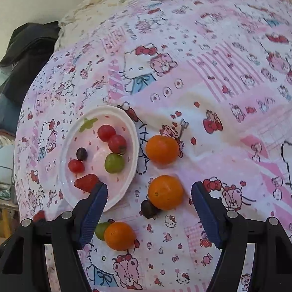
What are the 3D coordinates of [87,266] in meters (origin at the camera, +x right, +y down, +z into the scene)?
(-0.103, 0.210, 0.192)

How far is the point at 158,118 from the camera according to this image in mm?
221

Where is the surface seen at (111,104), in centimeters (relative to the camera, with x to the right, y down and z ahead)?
(-6.5, -7.6, 27.1)

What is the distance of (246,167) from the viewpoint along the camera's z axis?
0.482 feet

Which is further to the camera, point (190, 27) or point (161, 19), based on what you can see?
point (161, 19)

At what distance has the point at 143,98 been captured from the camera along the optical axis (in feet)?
0.803

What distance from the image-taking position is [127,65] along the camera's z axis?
11.66 inches

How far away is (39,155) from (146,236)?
358 mm

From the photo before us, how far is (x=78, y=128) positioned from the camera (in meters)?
0.306

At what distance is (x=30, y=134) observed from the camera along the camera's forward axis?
400 millimetres

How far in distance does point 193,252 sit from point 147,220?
0.260ft

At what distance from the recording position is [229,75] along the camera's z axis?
17.6 centimetres

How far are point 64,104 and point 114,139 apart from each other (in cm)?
25.1

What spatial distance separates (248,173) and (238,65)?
0.153 meters

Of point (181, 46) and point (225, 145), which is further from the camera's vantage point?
point (181, 46)

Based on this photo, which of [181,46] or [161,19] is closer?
[181,46]

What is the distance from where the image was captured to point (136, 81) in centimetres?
26.8

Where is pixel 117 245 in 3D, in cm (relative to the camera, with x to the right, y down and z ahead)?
(-4.0, 13.6, 17.5)

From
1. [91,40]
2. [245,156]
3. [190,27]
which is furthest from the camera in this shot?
[91,40]

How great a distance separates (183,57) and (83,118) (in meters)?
0.228

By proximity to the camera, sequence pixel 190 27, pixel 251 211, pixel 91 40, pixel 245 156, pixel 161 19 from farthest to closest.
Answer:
1. pixel 91 40
2. pixel 161 19
3. pixel 190 27
4. pixel 245 156
5. pixel 251 211

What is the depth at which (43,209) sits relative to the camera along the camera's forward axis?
0.997 ft

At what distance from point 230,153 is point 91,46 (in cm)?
53.2
